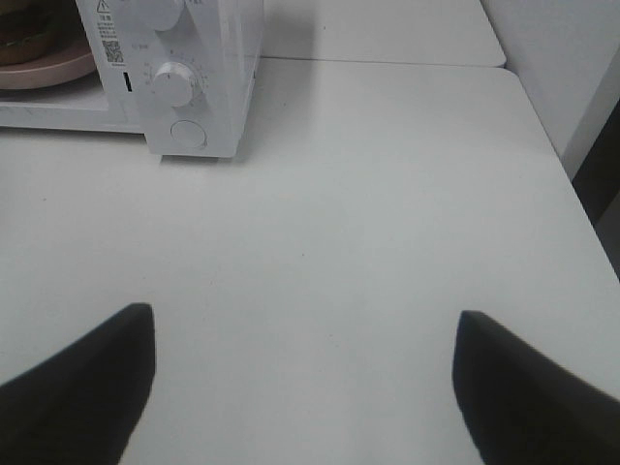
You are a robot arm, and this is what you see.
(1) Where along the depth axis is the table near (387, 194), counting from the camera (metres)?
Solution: 0.507 m.
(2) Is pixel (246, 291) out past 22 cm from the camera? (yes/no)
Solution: Yes.
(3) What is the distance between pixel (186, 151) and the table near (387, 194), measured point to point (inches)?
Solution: 8.6 in.
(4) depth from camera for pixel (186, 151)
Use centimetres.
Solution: 51.4 cm.
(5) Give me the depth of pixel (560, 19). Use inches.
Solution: 22.2 in.
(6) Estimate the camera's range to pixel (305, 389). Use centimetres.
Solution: 36.1 cm.
